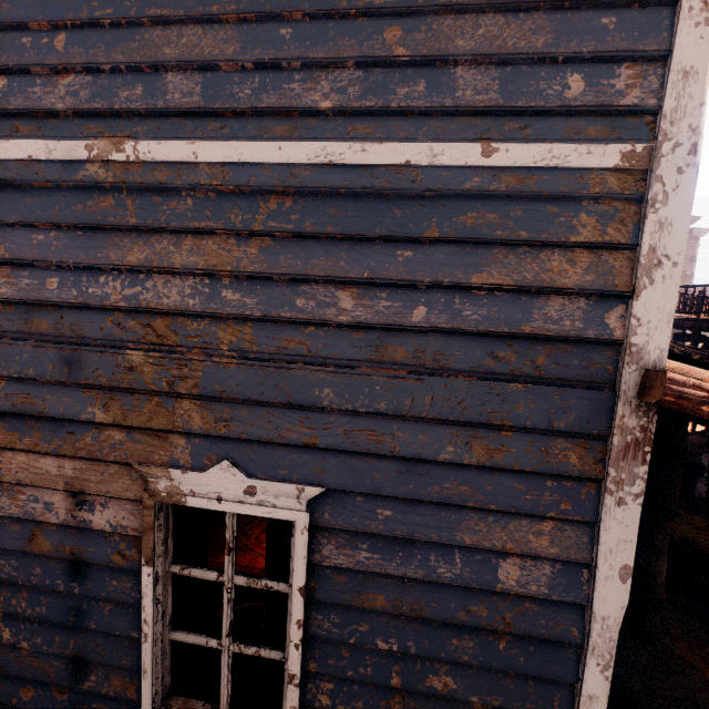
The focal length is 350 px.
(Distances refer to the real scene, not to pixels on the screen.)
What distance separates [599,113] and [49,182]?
272 cm

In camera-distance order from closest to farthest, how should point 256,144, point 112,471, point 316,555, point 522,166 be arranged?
point 522,166, point 256,144, point 316,555, point 112,471

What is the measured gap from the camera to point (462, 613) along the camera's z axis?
1.83 meters

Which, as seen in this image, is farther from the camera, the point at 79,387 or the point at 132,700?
the point at 132,700

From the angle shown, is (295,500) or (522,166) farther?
(295,500)

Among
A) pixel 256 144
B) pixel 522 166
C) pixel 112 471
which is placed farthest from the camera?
pixel 112 471

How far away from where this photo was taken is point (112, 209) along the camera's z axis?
1.87 metres

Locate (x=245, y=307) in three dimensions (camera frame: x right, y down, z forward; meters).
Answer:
(-0.56, -0.24, 1.83)

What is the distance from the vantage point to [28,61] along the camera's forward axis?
6.07ft

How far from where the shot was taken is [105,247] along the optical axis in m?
1.90

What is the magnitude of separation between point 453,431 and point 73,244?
2.25 metres

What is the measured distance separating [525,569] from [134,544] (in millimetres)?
2150

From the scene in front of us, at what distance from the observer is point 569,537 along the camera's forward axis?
1.73 meters

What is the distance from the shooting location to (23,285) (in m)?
1.98

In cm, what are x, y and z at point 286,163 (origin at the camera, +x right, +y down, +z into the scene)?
(-33, -93, 173)

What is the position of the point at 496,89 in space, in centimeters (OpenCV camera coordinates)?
(63, -118, 158)

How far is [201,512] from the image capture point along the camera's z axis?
216 centimetres

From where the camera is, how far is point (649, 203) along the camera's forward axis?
5.01 feet

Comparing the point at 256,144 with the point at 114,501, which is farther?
the point at 114,501

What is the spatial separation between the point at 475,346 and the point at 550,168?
85 cm

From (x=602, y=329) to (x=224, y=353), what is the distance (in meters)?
1.84

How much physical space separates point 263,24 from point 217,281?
4.06ft

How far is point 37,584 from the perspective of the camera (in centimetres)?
215
